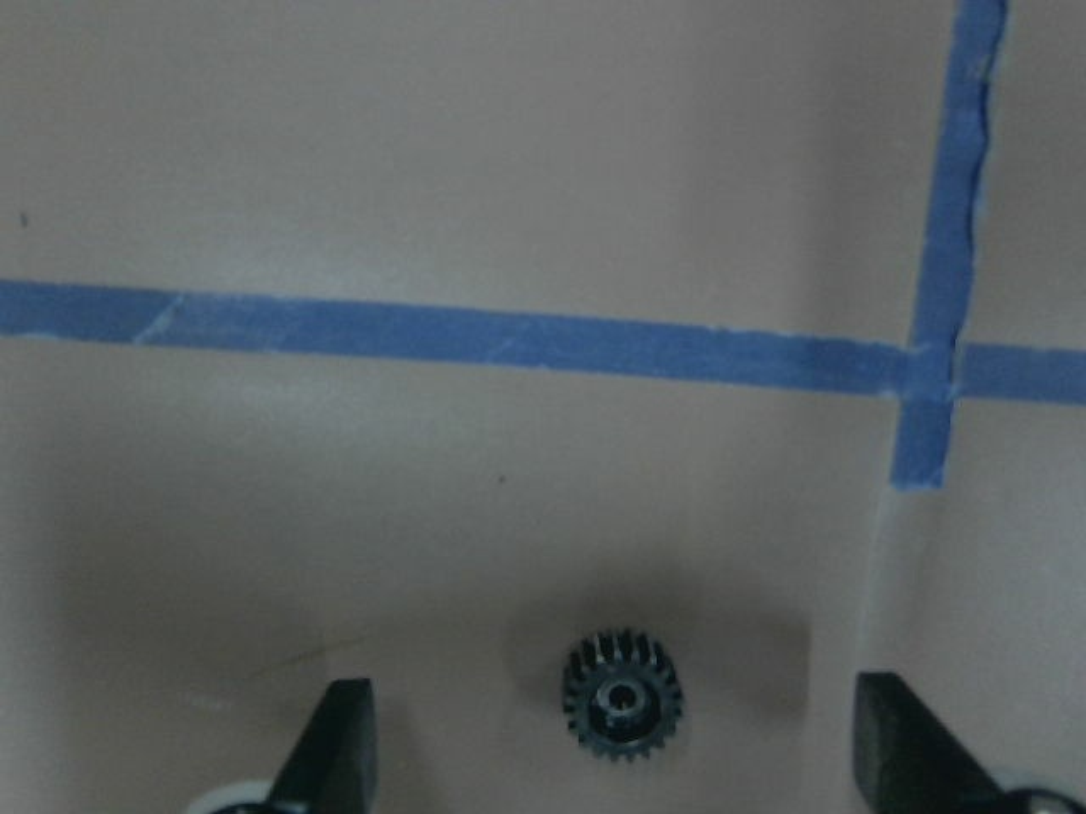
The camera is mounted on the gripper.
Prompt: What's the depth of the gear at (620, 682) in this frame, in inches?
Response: 5.7 inches

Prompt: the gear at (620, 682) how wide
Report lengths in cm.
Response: 2.1 centimeters

